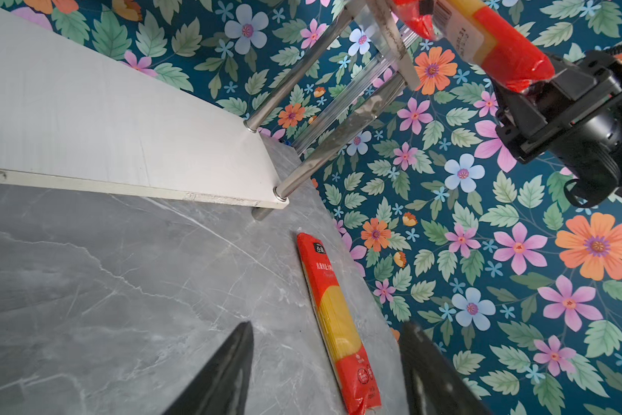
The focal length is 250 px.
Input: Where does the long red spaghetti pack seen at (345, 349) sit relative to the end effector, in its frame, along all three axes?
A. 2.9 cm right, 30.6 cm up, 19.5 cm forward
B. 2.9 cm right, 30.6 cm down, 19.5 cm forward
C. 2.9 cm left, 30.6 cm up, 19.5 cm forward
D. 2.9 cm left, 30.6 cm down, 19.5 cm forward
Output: B. 2.9 cm right, 30.6 cm down, 19.5 cm forward
